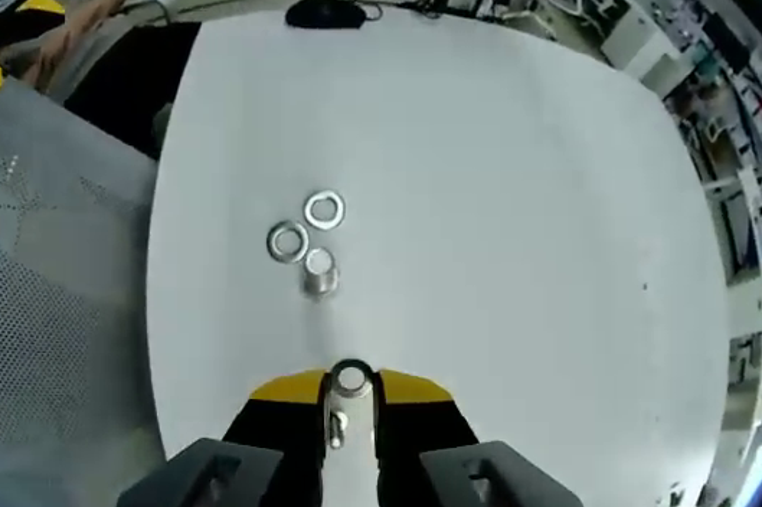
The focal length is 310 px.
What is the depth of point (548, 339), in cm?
24.0
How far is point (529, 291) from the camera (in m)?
0.255
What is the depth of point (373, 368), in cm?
22.9
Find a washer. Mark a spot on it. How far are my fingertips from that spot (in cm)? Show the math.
Where the fingertips would meet: at (363, 362), depth ≈ 12.8 cm
Washer: at (326, 195), depth ≈ 27.3 cm
Ahead = object depth − fingertip depth = 27.3 − 12.8 = 14.5 cm
Right of the fingertips ≈ -2.2 cm
Down from the fingertips ≈ -9.4 cm
Total distance = √(ahead² + right² + down²) = √(14.5² + (-2.2)² + (-9.4)²) = 17.4 cm
